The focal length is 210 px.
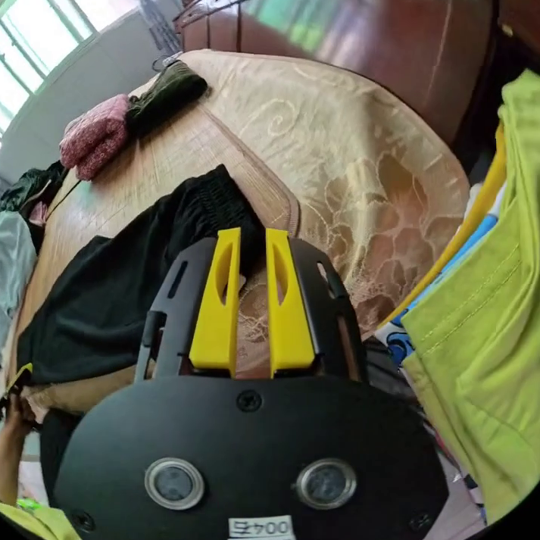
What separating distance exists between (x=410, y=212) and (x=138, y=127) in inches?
40.70

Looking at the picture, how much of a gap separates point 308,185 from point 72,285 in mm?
672

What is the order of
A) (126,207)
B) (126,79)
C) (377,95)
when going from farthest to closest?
(126,79) > (126,207) > (377,95)

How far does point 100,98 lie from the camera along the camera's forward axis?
62.01 inches

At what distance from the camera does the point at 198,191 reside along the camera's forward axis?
36.8cm

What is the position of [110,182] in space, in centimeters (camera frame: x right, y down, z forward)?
(-65.6, -34.4, 66.1)

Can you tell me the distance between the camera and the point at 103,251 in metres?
0.432

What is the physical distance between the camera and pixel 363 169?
282mm

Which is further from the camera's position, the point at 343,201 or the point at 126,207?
the point at 126,207

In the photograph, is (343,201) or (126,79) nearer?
(343,201)

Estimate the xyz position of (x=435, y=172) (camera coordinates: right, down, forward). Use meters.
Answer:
(0.282, -0.150, 0.270)

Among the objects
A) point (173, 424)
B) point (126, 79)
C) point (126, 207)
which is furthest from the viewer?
point (126, 79)

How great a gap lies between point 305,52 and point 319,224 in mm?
455

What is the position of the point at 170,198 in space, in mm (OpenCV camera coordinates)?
(-210, -147, 396)

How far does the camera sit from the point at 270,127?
0.424 metres

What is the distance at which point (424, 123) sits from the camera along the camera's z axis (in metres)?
0.246

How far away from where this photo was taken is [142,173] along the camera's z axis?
59.3 centimetres

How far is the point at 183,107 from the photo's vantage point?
0.694m

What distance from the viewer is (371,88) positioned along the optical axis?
0.266 m

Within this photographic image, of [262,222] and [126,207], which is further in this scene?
[126,207]

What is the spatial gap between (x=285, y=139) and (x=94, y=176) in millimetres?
972

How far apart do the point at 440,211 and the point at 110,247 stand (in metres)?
0.704

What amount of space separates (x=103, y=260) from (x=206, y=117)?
22.91 inches
